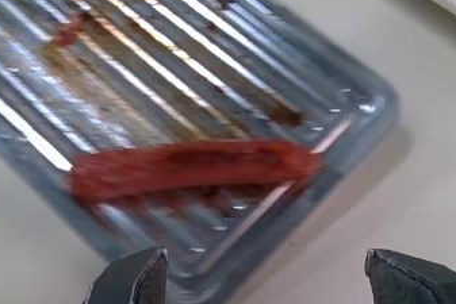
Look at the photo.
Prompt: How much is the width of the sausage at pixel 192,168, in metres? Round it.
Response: 0.02m

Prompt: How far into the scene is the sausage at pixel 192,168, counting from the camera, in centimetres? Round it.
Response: 23cm

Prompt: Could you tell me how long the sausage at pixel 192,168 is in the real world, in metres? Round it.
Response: 0.11m

